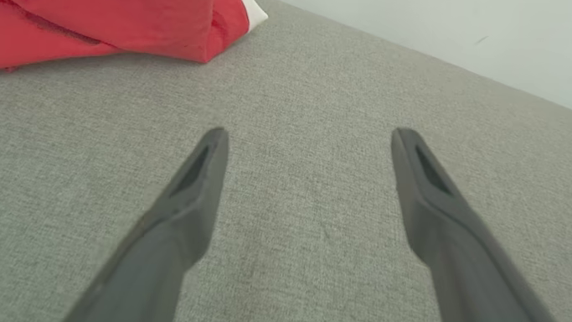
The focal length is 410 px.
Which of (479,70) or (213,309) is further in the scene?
(479,70)

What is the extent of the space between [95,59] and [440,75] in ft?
1.022

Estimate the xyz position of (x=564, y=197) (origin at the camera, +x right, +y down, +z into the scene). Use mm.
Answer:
(213, 28, 310)

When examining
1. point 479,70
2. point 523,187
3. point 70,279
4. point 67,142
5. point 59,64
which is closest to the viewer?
point 70,279

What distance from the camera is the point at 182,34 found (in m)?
0.248

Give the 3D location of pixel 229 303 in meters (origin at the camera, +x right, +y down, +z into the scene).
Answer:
(-0.024, 0.062, 0.191)

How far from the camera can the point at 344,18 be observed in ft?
1.843

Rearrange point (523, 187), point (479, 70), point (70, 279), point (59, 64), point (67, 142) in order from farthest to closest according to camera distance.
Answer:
1. point (479, 70)
2. point (523, 187)
3. point (59, 64)
4. point (67, 142)
5. point (70, 279)

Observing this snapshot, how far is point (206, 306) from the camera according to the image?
7.41 inches

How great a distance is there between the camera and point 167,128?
0.784 feet

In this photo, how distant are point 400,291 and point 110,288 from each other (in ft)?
0.585

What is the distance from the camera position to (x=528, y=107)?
418 millimetres

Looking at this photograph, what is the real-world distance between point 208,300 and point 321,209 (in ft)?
0.250

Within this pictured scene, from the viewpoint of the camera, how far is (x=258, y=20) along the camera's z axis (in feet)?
1.041

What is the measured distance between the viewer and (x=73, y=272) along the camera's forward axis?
182 millimetres

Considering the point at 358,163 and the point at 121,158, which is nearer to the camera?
the point at 121,158

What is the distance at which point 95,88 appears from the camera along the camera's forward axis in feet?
0.801

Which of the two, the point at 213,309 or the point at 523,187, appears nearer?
the point at 213,309

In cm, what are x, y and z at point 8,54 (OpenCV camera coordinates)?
(-15.3, -5.9, 22.4)

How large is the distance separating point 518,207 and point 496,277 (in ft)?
0.826

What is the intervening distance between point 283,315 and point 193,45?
0.168 meters

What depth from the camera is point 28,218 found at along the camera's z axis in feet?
0.620

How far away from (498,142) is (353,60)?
0.140m
